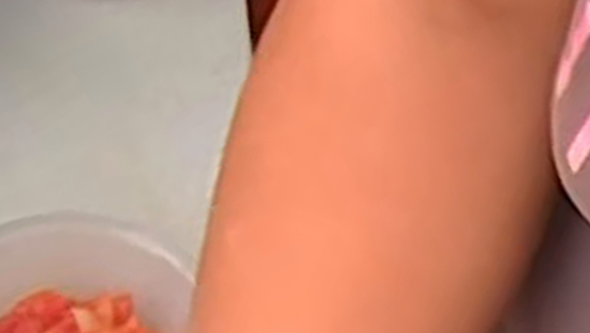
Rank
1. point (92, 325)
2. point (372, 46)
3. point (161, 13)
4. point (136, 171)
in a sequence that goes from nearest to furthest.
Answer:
point (372, 46)
point (92, 325)
point (136, 171)
point (161, 13)

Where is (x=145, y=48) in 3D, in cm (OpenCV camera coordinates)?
(-8.2, -6.5, 68.5)

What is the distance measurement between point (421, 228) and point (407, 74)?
42 mm

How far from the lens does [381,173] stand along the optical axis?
0.339 metres

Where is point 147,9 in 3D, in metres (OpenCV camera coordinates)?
(-0.083, -0.088, 0.702)

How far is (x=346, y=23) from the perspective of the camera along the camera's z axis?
33.1 cm

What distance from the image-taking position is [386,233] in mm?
342

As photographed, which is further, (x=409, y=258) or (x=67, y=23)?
(x=67, y=23)

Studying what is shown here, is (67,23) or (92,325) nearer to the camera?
(92,325)

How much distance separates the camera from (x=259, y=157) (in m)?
0.351

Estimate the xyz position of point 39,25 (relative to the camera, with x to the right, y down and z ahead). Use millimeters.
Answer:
(-141, -78, 683)

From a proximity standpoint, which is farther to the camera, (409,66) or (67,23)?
(67,23)

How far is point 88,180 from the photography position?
62.8 centimetres

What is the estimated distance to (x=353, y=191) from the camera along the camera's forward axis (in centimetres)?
33.9

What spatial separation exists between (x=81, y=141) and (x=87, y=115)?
0.017m

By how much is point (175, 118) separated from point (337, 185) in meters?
0.329

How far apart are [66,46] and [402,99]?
1.238 feet

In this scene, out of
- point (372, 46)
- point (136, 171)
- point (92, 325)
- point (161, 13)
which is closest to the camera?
point (372, 46)

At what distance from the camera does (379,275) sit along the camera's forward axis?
34.3 cm

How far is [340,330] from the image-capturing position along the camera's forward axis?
1.128 feet

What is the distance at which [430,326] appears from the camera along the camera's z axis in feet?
1.145

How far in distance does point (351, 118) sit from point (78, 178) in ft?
1.044
